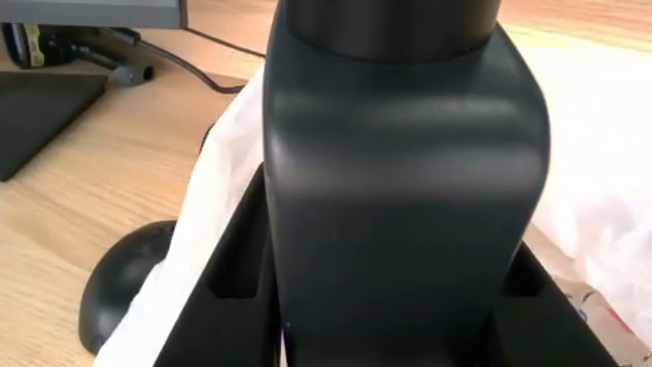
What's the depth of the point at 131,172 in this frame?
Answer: Approx. 14.7 inches.
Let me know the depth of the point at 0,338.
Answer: Approx. 9.7 inches.
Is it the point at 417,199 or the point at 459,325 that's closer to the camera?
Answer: The point at 417,199.
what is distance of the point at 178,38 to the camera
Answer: Approx. 19.5 inches.
